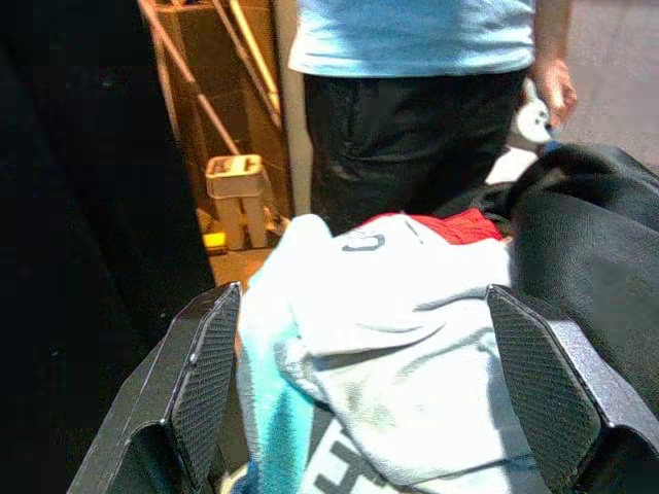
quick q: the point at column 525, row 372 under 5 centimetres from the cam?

nope

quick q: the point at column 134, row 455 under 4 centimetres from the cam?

nope

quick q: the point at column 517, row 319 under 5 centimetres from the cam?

nope

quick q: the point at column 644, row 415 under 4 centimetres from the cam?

nope

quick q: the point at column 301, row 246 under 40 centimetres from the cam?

yep

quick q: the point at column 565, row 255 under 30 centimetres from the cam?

yep

